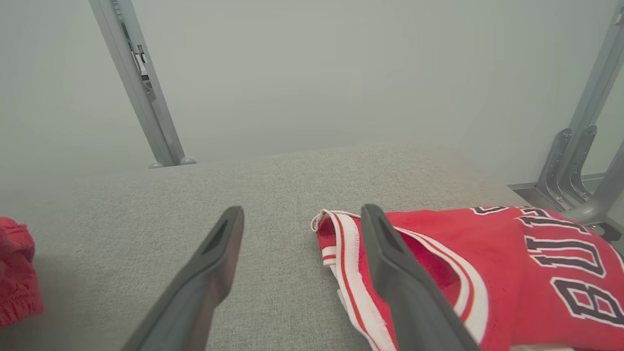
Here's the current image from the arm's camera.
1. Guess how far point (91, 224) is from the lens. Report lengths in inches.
Looks like 11.7 inches.
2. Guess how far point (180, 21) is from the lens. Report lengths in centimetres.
It's 56.9 centimetres away.
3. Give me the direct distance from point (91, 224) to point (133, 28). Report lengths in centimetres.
I get 45.6 centimetres.
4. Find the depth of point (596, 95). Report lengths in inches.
It's 26.7 inches away.
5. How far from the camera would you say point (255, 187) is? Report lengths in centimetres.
The camera is 34.9 centimetres from point (255, 187).
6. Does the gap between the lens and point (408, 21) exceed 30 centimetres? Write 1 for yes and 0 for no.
1
